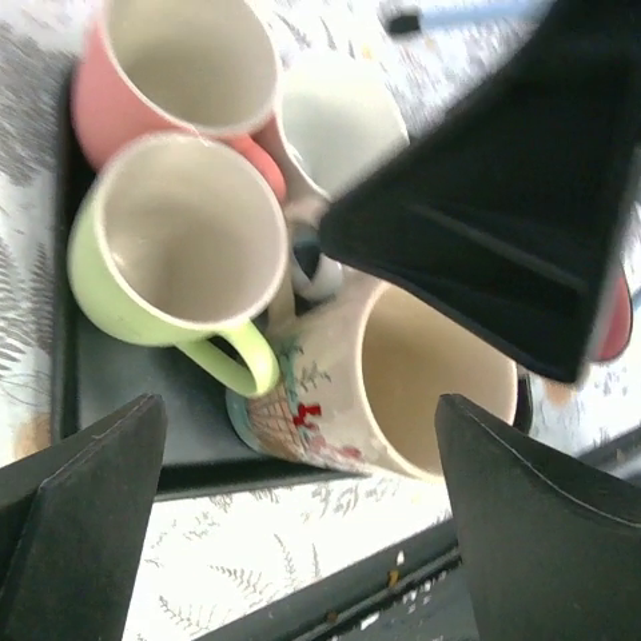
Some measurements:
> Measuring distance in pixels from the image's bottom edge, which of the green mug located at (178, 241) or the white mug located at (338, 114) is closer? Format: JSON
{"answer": "the green mug"}
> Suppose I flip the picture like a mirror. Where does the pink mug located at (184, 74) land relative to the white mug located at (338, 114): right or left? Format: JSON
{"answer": "right"}
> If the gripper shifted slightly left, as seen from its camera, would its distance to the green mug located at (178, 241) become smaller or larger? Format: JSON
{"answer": "smaller"}
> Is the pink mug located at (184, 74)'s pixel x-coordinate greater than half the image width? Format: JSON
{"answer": "no"}
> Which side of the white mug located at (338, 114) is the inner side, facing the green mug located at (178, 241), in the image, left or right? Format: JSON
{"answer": "left"}
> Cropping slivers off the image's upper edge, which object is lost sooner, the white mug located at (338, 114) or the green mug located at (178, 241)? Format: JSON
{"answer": "the white mug"}
